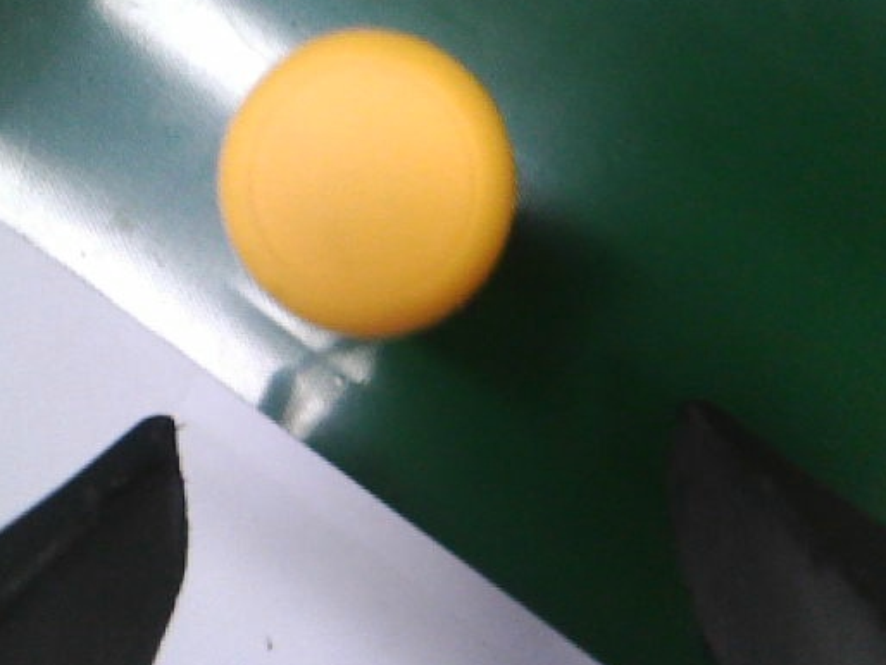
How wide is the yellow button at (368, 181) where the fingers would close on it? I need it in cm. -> Around 3.5 centimetres.
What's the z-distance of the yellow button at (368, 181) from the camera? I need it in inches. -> Around 3.8 inches.
